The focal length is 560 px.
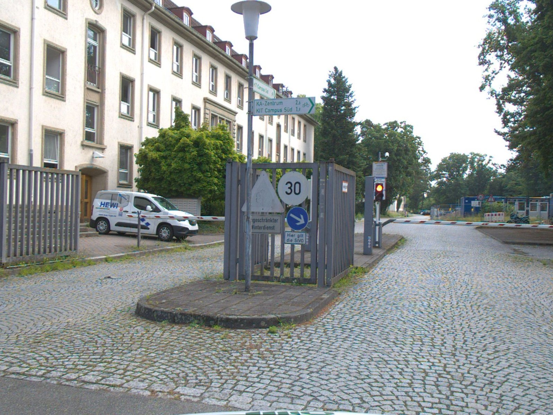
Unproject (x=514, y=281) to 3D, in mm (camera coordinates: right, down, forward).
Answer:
(5202, 1538, 12354)

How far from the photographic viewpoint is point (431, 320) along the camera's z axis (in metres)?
7.74

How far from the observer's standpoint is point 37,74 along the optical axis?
75.3 feet

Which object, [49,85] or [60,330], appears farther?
[49,85]

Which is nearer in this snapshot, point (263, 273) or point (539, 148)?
point (263, 273)

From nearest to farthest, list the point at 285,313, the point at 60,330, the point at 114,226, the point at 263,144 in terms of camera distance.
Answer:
the point at 60,330 < the point at 285,313 < the point at 114,226 < the point at 263,144

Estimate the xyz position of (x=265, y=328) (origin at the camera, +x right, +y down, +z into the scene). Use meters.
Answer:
(-0.13, 1.38, 6.71)

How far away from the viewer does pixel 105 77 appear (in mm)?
27659

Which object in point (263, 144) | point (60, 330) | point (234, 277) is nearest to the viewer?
point (60, 330)

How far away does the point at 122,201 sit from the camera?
73.8 feet

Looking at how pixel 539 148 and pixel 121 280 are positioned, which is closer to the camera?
pixel 121 280

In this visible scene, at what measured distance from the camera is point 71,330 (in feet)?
21.4

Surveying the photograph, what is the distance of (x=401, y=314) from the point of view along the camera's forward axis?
8021 millimetres

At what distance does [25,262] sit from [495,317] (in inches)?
395

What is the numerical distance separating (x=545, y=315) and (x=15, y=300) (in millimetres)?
8242

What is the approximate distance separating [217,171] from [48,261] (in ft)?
47.7

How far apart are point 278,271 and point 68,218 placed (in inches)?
226

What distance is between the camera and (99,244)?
18.4 metres

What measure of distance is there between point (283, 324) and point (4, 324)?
11.6 feet

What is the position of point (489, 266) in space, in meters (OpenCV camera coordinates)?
(5.66, 1.50, 15.02)

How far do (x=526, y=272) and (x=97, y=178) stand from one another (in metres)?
20.9

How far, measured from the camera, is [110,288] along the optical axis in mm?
9997

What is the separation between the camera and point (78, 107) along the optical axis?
1011 inches
